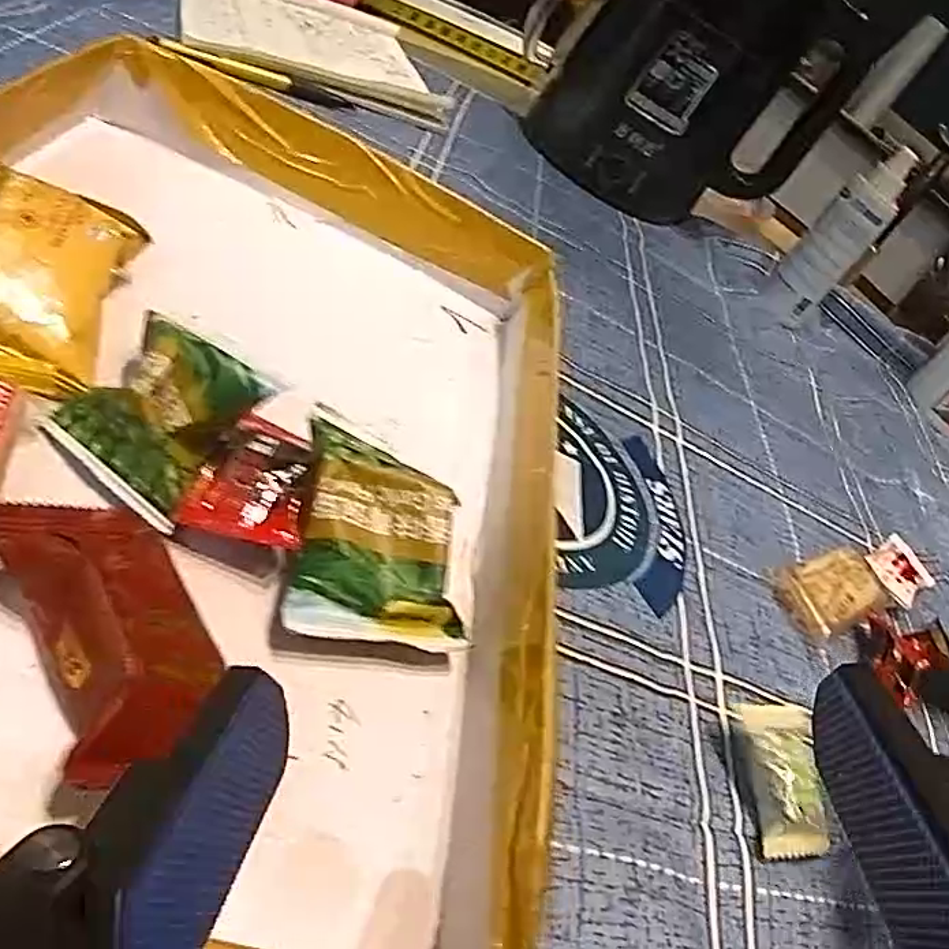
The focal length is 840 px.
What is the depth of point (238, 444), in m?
0.23
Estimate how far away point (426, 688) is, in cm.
22.4
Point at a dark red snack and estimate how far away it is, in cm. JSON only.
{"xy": [130, 656], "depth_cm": 14.7}
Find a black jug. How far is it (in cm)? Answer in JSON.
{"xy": [646, 107], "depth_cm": 57.2}
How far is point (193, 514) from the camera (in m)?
0.20
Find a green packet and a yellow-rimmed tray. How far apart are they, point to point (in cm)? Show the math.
Green packet: pixel (366, 576), depth: about 21.5 cm
Yellow-rimmed tray: pixel (396, 305), depth: about 34.8 cm
Gap in the image plane: about 9.6 cm
Depth gap = 34.8 - 21.5 = 13.3 cm
Straight-line distance = sqrt(gap in the image plane^2 + depth gap^2) = sqrt(9.6^2 + 13.3^2) = 16.4 cm
